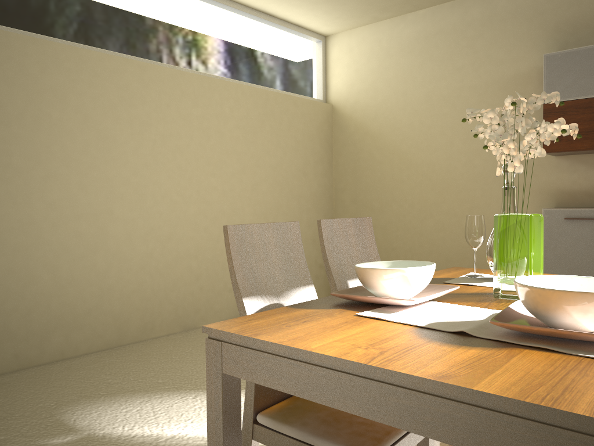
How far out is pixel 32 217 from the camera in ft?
11.3

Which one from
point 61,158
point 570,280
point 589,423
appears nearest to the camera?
point 589,423

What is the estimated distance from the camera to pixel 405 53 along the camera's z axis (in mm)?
5266

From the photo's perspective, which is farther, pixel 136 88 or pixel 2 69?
pixel 136 88

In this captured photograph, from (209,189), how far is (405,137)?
2.12m

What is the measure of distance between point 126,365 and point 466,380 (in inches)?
121

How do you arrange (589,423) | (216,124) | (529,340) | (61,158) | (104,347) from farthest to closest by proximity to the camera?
1. (216,124)
2. (104,347)
3. (61,158)
4. (529,340)
5. (589,423)

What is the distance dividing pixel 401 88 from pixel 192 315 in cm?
308

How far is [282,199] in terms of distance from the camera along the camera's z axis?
5.28m

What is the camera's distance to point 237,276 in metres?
1.53

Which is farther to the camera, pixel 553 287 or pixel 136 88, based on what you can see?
pixel 136 88

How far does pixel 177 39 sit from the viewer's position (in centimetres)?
442

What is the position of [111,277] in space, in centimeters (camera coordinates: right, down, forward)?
(-140, 41, 387)

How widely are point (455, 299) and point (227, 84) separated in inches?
145

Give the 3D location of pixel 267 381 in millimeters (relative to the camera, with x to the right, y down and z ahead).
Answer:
(-63, 339, 1098)

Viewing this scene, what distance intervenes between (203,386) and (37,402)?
0.90 m

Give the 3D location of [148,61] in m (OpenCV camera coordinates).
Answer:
(-1.21, -1.31, 4.20)

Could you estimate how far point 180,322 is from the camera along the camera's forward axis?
171 inches

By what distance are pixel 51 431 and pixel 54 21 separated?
2.74 metres

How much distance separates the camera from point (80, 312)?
3693 mm

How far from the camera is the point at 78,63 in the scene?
365cm

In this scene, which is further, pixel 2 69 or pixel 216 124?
pixel 216 124

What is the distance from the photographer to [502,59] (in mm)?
4636
